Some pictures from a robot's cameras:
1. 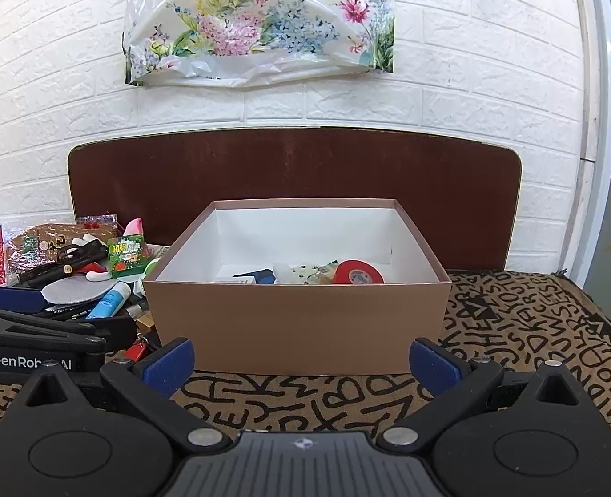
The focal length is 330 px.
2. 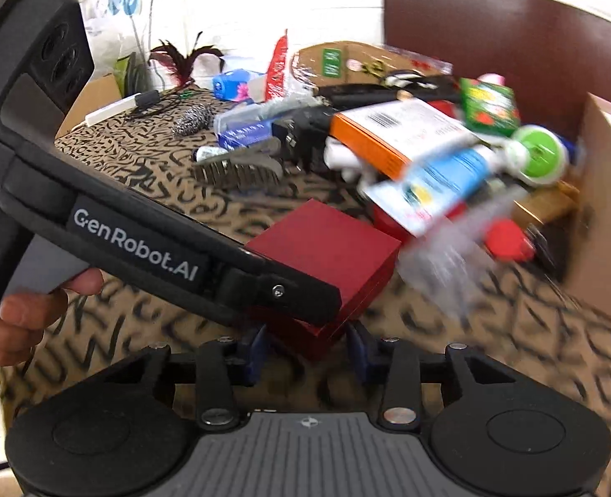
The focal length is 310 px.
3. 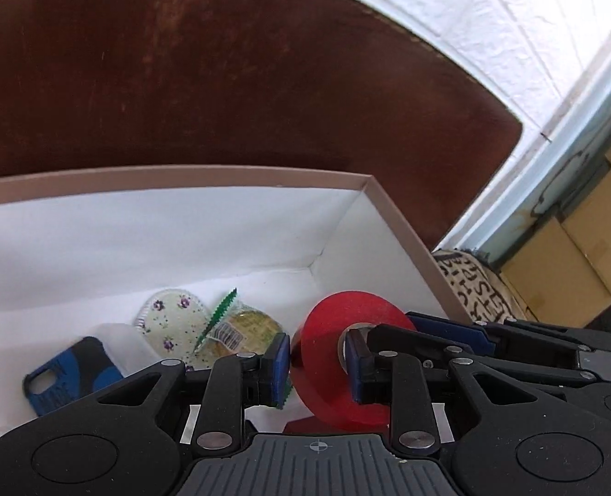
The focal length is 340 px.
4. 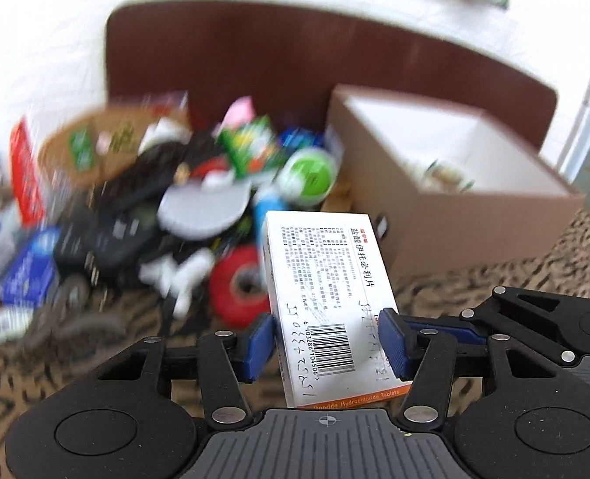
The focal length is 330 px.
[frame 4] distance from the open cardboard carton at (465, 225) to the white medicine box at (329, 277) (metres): 0.203
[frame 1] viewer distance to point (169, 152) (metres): 0.525
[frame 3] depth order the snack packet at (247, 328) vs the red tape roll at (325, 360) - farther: snack packet
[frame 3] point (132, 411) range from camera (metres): 0.065
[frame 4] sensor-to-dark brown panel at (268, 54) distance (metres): 0.401
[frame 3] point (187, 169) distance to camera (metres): 0.177
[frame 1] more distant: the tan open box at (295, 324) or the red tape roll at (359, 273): red tape roll
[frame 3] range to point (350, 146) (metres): 0.241
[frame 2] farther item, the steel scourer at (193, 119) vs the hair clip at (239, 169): steel scourer
